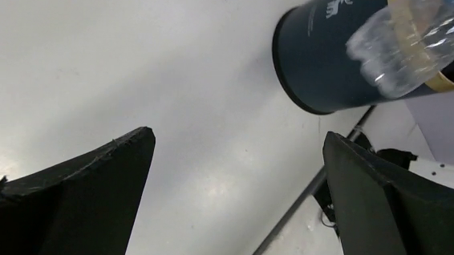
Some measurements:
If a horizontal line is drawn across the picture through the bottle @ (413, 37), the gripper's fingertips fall below it.
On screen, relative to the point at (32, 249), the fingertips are higher.
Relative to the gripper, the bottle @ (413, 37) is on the right.
